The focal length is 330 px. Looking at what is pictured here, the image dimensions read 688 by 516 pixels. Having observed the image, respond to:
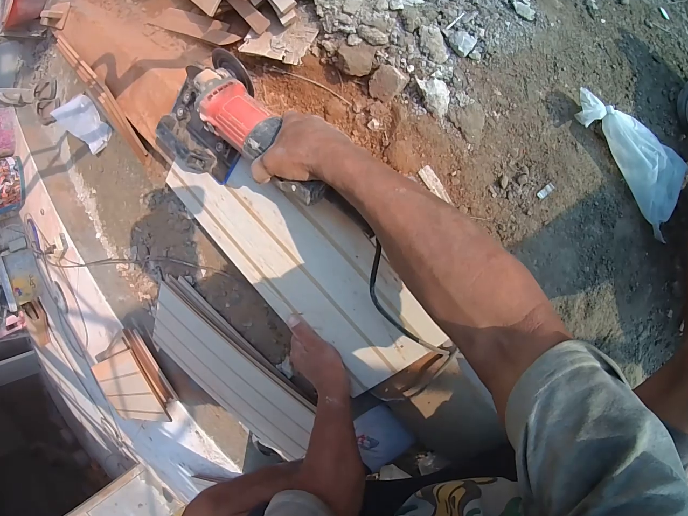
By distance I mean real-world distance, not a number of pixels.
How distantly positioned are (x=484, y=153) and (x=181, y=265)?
691 mm

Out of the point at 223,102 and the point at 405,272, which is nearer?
the point at 405,272

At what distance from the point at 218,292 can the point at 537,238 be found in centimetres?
63.3

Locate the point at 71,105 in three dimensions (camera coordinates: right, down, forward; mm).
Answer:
(-907, -565, 768)

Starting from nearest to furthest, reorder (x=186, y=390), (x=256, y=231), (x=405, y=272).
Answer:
(x=405, y=272) → (x=256, y=231) → (x=186, y=390)

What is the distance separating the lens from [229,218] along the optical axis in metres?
0.49

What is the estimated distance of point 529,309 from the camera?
199 mm

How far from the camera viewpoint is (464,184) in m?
0.46

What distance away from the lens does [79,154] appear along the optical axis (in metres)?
0.90

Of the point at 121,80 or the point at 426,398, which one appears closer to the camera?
the point at 426,398

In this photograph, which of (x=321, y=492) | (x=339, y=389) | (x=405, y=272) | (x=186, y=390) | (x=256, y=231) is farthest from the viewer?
(x=186, y=390)

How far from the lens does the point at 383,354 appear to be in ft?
1.46

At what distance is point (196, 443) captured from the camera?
78.4 cm

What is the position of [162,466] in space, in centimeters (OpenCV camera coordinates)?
(-75.5, 90.9, 106.4)

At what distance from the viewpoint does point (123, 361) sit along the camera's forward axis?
0.71m

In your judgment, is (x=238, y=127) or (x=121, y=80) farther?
(x=121, y=80)

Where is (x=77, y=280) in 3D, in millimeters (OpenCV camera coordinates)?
(-909, 63, 870)

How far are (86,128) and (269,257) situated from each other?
2.925ft

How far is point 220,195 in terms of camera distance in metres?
0.49

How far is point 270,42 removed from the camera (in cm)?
43.7

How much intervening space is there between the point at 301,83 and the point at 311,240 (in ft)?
0.88

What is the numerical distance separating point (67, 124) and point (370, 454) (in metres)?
1.28

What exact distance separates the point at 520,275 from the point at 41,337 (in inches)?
87.78
